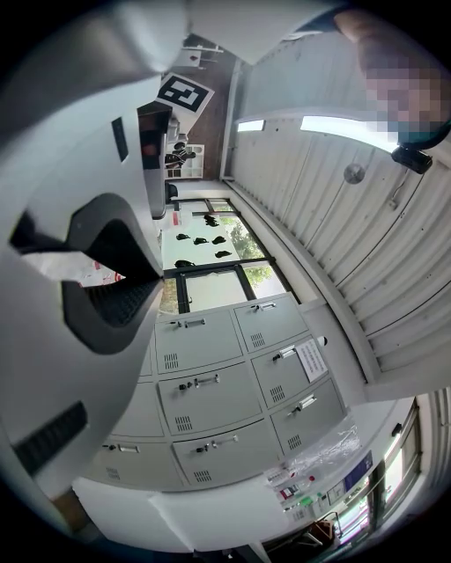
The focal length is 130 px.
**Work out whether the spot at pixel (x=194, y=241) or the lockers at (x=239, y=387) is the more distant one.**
That would be the spot at pixel (x=194, y=241).

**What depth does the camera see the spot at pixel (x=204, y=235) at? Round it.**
Close to 2.4 m.

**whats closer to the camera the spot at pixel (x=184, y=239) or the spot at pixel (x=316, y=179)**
The spot at pixel (x=316, y=179) is closer.

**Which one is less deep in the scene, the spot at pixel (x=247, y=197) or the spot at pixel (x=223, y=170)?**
Should be the spot at pixel (x=247, y=197).

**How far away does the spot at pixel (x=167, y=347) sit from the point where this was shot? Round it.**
That's 0.6 m.

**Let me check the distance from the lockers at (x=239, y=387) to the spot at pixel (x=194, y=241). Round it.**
Just about 2.2 m.

